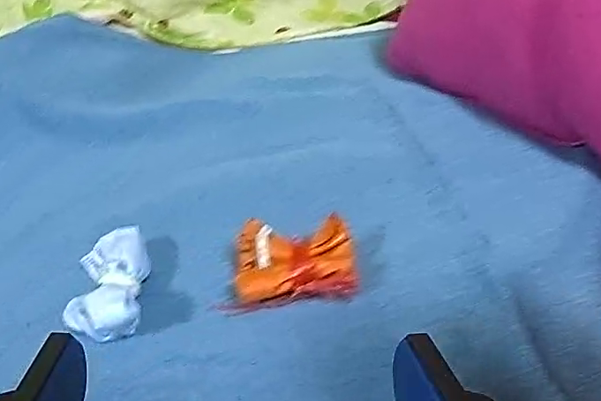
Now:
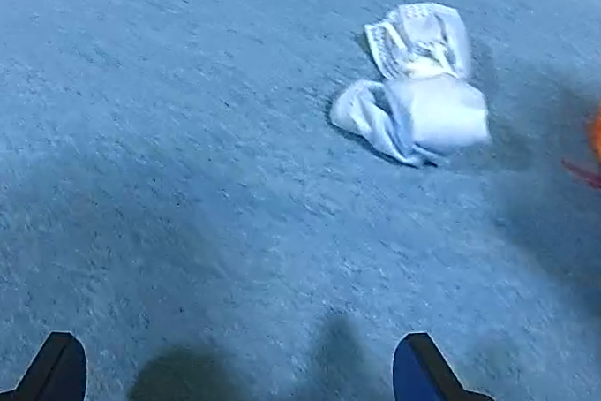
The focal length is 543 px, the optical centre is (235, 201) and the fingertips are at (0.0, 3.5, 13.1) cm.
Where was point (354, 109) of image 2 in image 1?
[69, 318]
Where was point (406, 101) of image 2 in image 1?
[89, 306]
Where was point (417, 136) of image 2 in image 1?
[97, 326]
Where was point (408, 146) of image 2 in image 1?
[99, 332]
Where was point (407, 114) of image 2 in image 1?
[88, 315]
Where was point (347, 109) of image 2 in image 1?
[67, 319]
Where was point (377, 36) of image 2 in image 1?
[88, 263]
